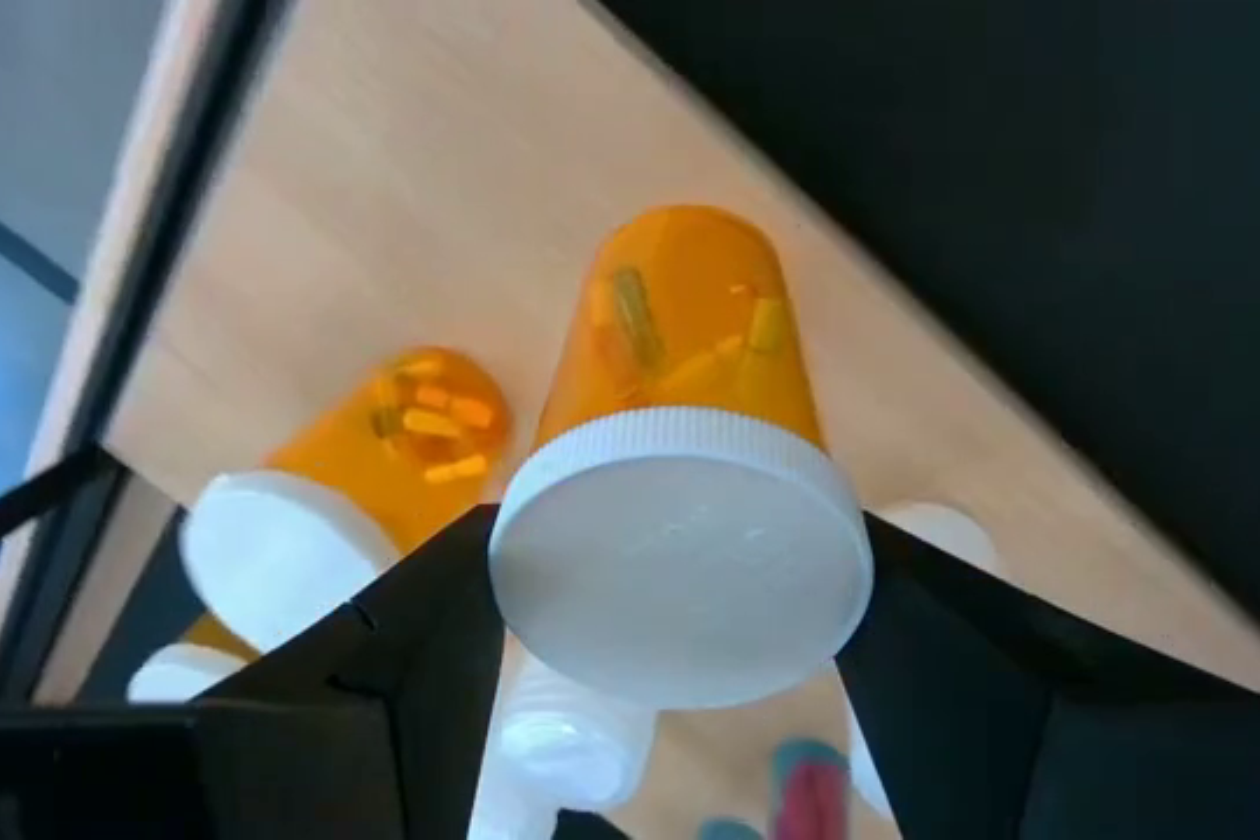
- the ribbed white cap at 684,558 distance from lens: 83 millimeters
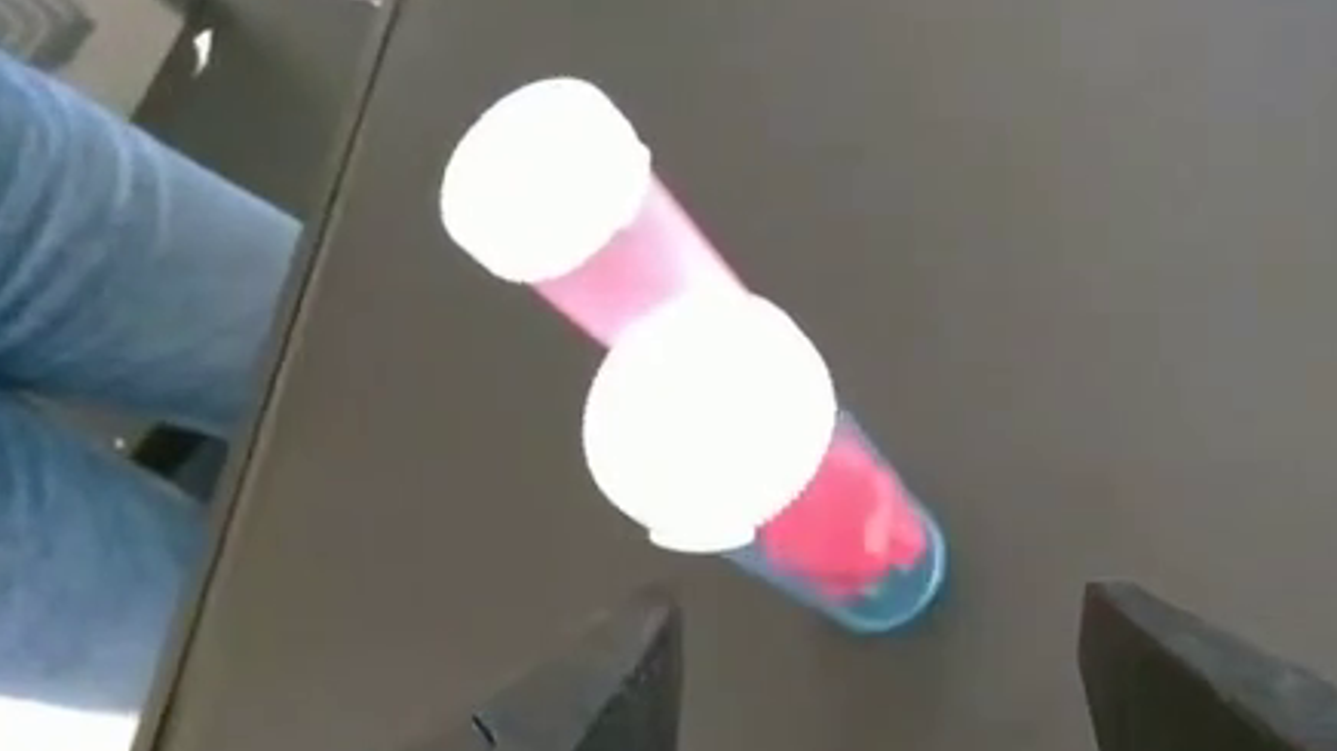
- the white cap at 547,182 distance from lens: 122 millimeters
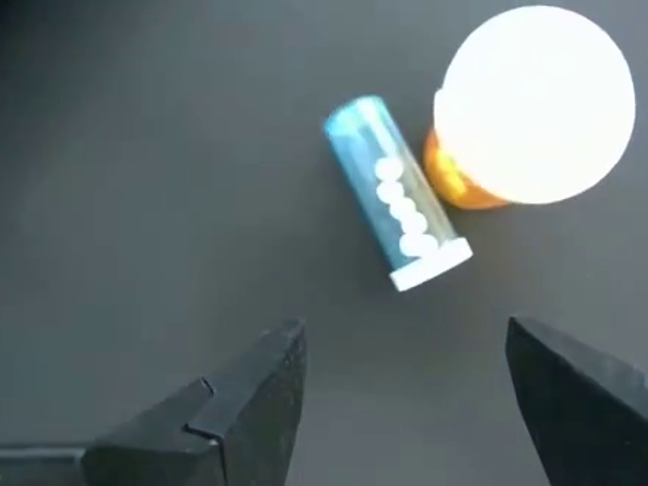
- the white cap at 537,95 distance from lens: 107 millimeters
